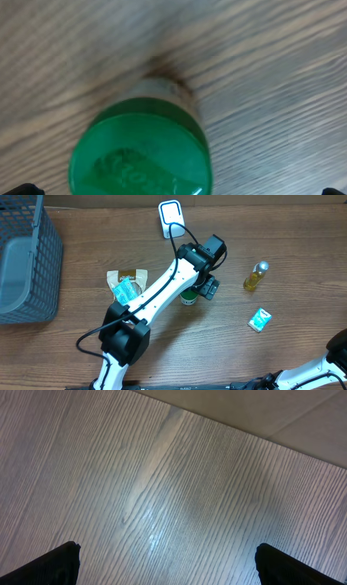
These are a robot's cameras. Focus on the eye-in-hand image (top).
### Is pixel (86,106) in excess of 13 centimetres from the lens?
Yes

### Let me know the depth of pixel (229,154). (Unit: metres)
Roughly 0.211 metres

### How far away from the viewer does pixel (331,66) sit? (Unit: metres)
Roughly 0.192 metres

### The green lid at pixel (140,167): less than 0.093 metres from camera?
No

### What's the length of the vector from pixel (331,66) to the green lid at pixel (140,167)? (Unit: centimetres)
Roughly 15.1 centimetres

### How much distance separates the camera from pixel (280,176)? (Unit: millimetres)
Roughly 214 millimetres

